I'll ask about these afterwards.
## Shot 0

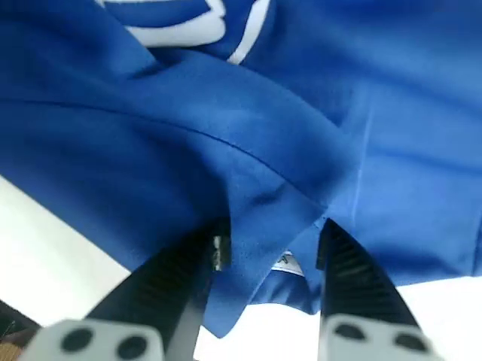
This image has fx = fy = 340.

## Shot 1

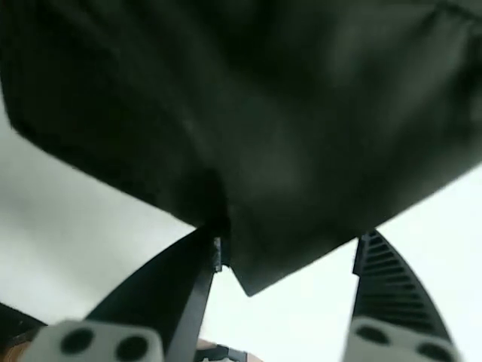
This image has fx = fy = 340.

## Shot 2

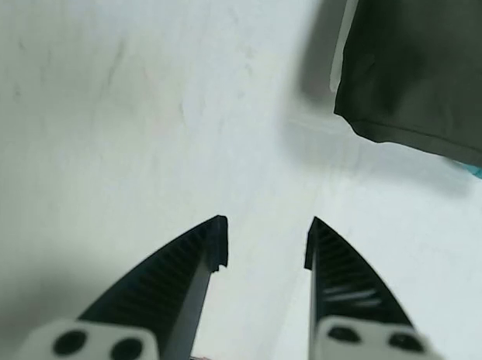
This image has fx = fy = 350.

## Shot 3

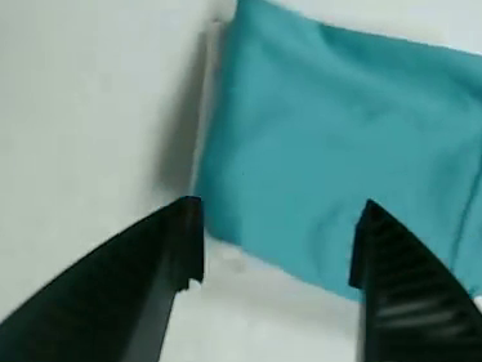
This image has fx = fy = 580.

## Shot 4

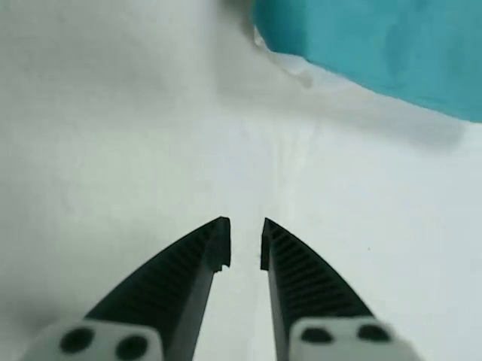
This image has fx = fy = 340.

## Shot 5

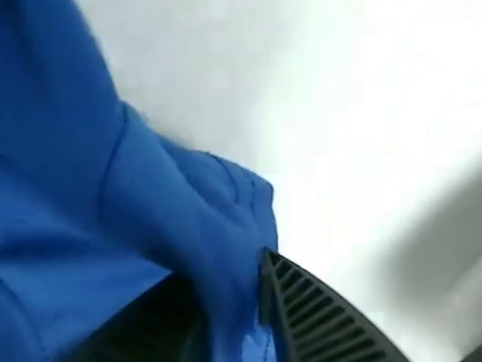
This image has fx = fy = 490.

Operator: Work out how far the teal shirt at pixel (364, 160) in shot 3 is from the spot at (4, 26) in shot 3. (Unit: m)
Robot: 0.205
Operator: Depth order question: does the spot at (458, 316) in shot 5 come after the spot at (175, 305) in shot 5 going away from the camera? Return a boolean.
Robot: True
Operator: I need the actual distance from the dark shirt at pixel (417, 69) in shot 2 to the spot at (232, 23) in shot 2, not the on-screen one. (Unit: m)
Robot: 0.134
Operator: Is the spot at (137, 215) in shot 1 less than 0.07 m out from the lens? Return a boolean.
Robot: False
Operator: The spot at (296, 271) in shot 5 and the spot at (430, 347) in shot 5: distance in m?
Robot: 0.086
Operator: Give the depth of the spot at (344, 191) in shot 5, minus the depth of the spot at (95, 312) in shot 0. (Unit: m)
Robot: 0.075
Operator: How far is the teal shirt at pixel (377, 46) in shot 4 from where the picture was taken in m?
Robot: 0.145
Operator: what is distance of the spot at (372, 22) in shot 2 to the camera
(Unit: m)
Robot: 0.221
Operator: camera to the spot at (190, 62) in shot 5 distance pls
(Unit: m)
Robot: 0.145
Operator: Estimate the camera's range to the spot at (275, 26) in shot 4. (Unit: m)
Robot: 0.140
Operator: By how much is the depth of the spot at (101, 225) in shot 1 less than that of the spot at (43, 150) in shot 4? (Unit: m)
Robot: 0.058
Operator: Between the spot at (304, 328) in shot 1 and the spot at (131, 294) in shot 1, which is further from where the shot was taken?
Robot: spot at (304, 328) in shot 1
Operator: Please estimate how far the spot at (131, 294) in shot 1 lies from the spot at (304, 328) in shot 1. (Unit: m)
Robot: 0.116
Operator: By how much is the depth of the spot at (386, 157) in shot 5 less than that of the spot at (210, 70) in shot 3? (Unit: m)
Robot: 0.169
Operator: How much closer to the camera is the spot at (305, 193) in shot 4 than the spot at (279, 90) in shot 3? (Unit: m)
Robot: 0.088
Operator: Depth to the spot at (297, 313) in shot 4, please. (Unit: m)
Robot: 0.085
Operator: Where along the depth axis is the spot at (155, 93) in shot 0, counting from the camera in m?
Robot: 0.118
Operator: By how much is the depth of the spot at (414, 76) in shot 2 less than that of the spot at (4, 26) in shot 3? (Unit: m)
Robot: 0.097
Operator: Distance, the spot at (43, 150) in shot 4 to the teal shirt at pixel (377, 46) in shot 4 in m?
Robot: 0.188
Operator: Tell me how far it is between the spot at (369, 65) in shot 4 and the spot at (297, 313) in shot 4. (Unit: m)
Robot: 0.110
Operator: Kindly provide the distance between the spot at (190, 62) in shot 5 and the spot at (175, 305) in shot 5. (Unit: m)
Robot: 0.072
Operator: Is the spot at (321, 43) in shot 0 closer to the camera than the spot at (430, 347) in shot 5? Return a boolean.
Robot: True
